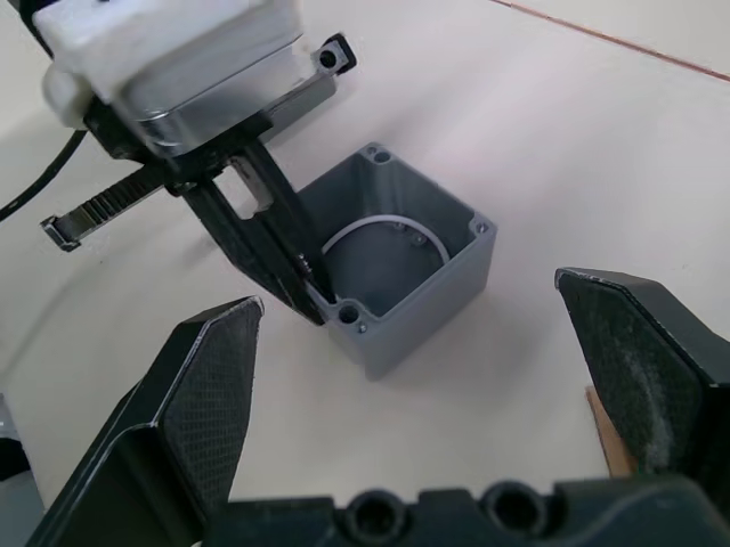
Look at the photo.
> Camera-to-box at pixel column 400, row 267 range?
20.1 cm
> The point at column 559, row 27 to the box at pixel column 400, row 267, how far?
21.7 cm
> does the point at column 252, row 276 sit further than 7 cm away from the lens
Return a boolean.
True
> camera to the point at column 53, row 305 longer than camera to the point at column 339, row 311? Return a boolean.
True
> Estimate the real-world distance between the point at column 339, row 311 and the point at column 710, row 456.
10.8 cm
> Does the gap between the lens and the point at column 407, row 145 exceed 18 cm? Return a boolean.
True
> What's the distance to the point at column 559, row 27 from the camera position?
29.3 cm
